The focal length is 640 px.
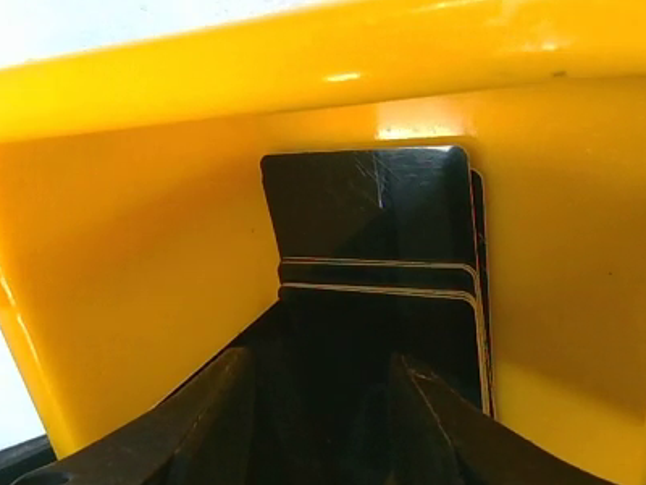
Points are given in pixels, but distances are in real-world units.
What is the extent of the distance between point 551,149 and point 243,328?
3.23 inches

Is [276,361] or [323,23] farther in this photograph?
[276,361]

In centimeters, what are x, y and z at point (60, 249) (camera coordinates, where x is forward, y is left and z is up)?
(11.5, 4.7, -0.1)

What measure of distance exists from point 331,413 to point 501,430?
0.084 metres

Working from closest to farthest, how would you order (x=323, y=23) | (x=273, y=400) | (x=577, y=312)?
(x=323, y=23)
(x=577, y=312)
(x=273, y=400)

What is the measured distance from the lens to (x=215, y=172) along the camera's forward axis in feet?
0.478

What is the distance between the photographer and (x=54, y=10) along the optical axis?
185 mm

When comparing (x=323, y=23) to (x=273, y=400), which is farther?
(x=273, y=400)

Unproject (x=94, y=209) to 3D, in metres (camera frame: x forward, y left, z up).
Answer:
(0.121, 0.043, 0.006)

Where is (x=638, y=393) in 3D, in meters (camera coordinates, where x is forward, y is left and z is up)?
(0.138, -0.070, -0.034)

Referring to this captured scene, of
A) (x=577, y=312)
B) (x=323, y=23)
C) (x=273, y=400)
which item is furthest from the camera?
(x=273, y=400)

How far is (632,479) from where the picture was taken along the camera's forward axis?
5.81 inches

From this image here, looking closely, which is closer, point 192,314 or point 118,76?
point 118,76

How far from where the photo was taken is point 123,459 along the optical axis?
0.080 metres

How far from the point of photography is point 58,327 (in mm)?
116

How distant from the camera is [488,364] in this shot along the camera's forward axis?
14.9 cm

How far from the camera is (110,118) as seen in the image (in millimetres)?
83

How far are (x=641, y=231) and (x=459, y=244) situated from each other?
0.119 feet

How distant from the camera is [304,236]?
0.158 metres

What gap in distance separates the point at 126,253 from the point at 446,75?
3.39 inches

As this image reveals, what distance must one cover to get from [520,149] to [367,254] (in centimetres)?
4.3

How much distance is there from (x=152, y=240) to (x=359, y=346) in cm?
5.9

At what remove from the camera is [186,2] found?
0.534 feet
